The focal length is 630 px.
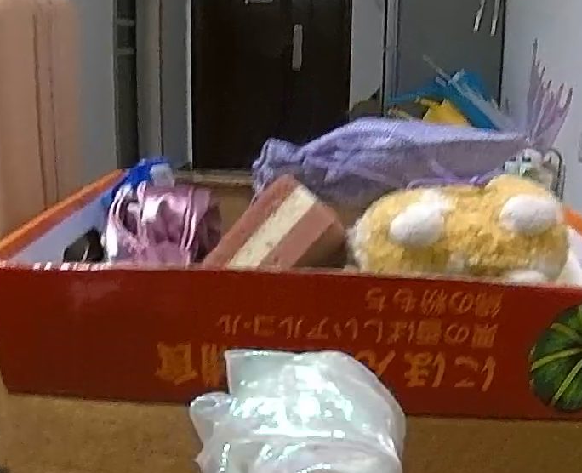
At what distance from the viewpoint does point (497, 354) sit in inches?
10.62

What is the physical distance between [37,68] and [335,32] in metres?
4.368

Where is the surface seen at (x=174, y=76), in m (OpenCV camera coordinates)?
(-0.822, -1.163, 4.393)

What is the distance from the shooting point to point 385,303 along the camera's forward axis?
26.5 centimetres

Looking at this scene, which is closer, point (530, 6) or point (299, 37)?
point (530, 6)

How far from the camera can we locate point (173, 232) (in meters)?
0.333

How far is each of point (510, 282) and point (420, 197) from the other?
5.6 centimetres

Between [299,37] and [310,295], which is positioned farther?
[299,37]

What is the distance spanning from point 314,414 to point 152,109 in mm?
4077

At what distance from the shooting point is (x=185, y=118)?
4.731m

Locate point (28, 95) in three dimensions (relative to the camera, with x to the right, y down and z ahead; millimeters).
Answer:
(-199, -115, 453)

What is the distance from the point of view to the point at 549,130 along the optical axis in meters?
2.063

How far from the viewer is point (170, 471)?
0.790 ft

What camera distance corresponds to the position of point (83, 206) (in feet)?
1.320

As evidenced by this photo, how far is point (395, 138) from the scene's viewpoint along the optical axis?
296mm

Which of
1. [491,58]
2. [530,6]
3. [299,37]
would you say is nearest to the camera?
[530,6]

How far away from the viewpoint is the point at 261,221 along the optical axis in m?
0.283

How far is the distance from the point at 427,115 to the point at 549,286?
2.471 meters

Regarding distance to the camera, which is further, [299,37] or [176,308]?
[299,37]

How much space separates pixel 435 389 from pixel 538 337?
5.3 cm

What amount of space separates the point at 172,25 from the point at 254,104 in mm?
905

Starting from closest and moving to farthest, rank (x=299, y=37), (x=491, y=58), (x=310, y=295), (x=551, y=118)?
(x=310, y=295) → (x=551, y=118) → (x=491, y=58) → (x=299, y=37)

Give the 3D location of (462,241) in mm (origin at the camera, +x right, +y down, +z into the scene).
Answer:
(76, 1, 275)
